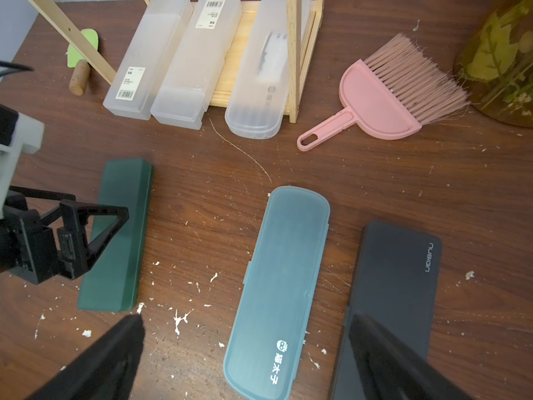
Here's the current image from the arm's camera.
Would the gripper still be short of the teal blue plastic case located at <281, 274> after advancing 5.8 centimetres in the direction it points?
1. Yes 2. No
1. Yes
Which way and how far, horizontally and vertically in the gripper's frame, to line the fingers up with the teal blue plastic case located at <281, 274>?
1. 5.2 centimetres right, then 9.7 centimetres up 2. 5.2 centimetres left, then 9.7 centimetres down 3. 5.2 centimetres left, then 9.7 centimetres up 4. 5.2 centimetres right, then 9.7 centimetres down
4. 5.2 centimetres right, then 9.7 centimetres down
